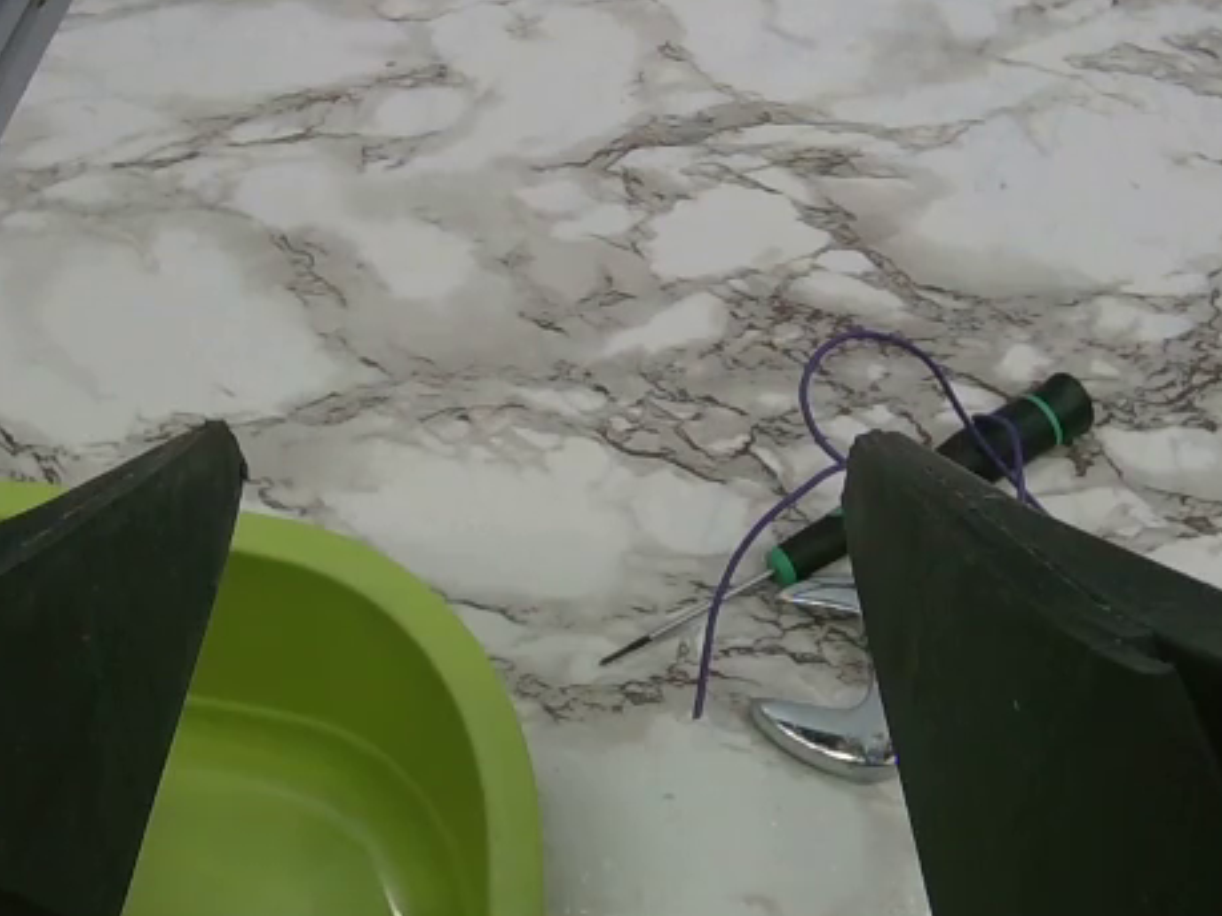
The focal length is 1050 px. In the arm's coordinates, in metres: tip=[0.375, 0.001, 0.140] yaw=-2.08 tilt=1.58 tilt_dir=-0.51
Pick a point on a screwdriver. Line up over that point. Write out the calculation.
Screwdriver: pixel (1050, 416)
Where the gripper would land: (576, 751)
Error right in the image ≈ 0.125 m
Error up in the image ≈ 0.079 m
Image right, in the arm's axes = (cos(yaw), sin(yaw)) = (cos(-2.08), sin(-2.08)) = (-0.487, -0.873)
Image up, in the arm's axes = (-sin(yaw), cos(yaw)) = (0.873, -0.487)
Move = error right × image right + error up × image up = 0.125 × (-0.487, -0.873) + 0.079 × (0.873, -0.487) = (0.008, -0.148) m
Target = tip + move = (0.375, 0.001) + (0.008, -0.148) = (0.383, -0.147) m
Distance to move = √(0.008² + (-0.148)²) = 0.148 m
Lined up before the move (within 0.02 m)? 0.148 ≥ 0.02, so no
